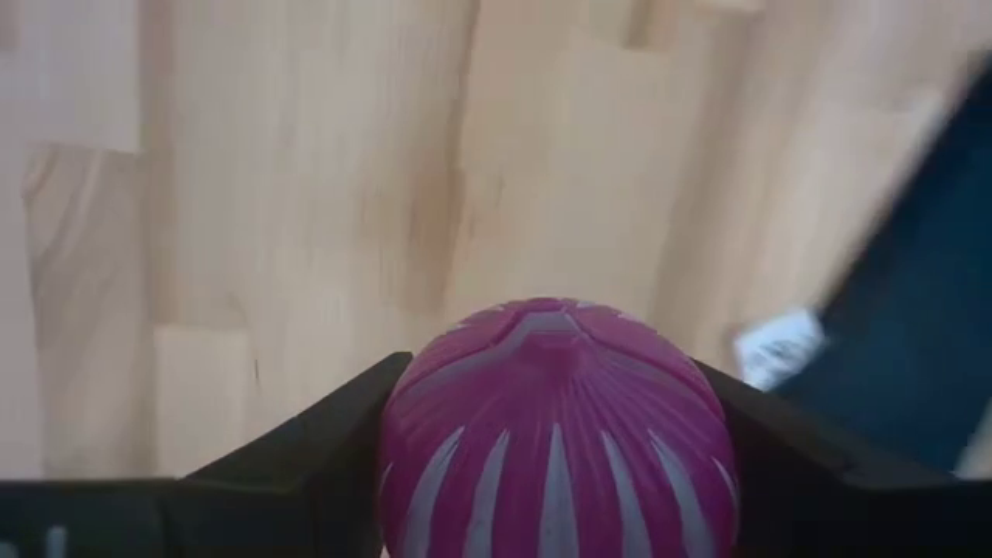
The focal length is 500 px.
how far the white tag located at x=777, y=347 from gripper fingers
22.1 centimeters
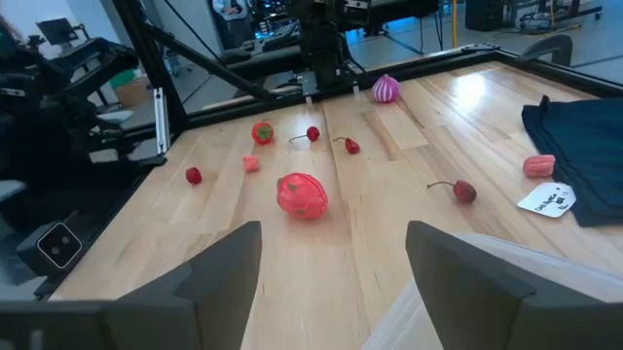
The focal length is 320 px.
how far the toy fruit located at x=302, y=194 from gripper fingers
22.9 centimeters
